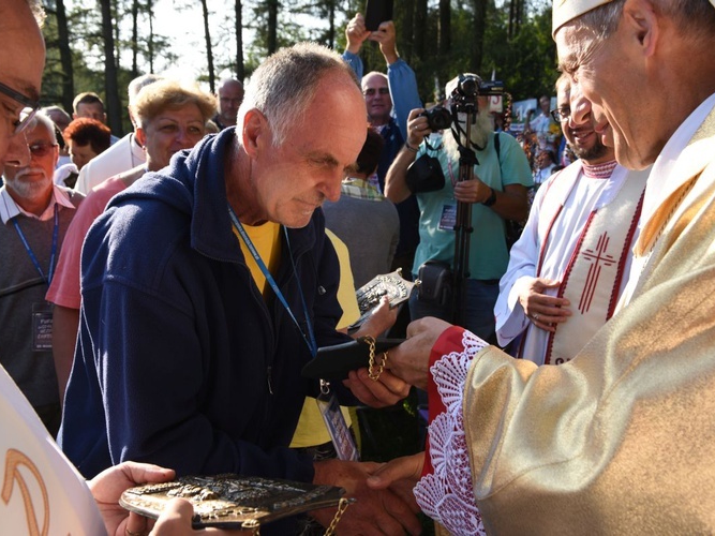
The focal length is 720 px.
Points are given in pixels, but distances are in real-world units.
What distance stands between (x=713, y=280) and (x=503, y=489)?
1.85 feet

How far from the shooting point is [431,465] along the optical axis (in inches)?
66.9

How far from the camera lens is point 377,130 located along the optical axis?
20.0ft

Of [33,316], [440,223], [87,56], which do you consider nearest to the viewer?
[33,316]

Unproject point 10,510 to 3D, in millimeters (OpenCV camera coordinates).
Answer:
(-474, 332, 997)

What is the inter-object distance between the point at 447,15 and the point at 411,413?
1919 cm

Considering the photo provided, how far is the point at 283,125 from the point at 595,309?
159cm

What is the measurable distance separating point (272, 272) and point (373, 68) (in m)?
23.9

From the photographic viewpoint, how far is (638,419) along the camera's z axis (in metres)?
1.29

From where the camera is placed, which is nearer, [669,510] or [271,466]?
[669,510]

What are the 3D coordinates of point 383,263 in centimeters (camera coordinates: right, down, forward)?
(16, -3, 453)

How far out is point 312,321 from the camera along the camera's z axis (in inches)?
96.6

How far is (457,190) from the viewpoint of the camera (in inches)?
181

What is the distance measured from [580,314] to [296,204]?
1.45 m

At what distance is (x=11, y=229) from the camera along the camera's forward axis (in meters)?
3.49

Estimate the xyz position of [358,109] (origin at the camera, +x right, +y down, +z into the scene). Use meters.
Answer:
(0.00, -0.48, 2.18)

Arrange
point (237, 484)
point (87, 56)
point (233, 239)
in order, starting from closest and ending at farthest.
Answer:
point (237, 484), point (233, 239), point (87, 56)

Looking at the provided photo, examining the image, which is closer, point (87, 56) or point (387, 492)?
point (387, 492)

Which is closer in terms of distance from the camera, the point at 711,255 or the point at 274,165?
the point at 711,255

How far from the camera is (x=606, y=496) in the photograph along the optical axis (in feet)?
4.29

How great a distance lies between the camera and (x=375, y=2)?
5623mm

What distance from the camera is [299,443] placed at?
277cm

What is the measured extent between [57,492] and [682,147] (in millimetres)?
1455
